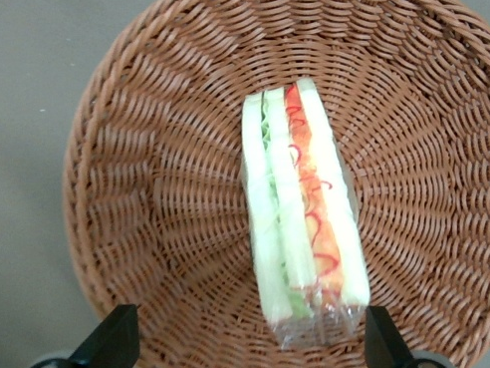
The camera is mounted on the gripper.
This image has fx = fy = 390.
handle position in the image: no handle in view
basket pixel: (x=161, y=143)
